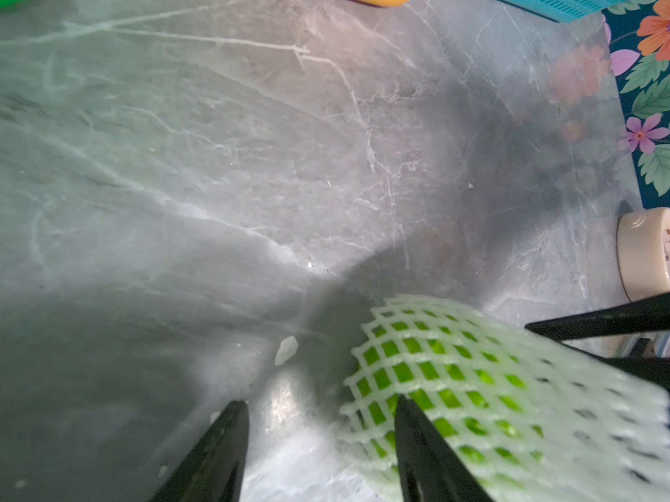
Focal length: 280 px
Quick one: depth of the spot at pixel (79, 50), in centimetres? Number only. 9.6
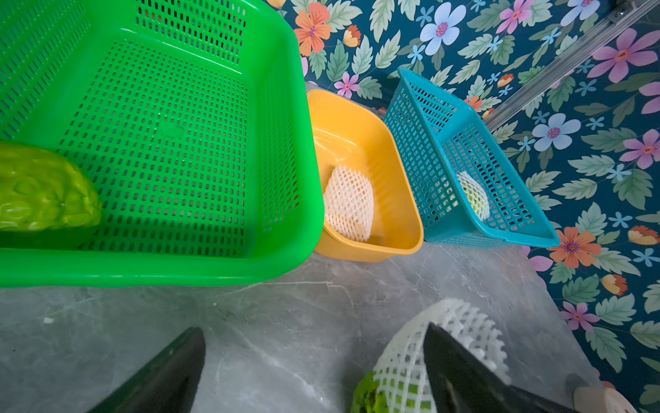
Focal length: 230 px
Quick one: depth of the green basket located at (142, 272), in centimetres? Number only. 11.8
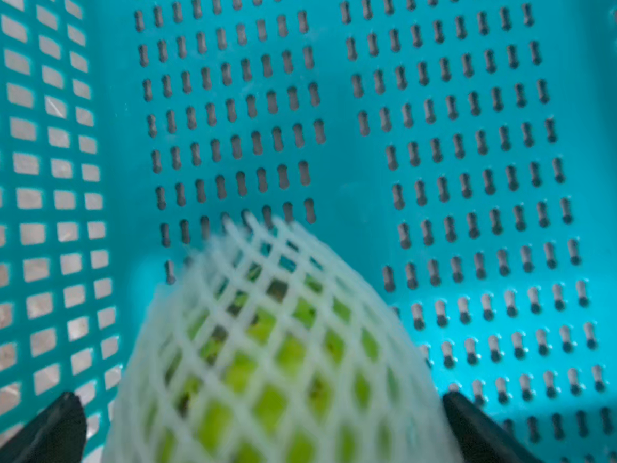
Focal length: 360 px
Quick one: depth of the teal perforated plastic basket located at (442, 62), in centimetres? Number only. 15.9
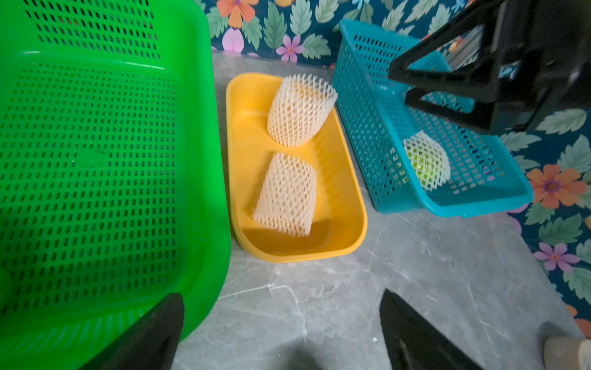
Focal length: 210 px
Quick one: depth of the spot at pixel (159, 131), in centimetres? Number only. 27.6
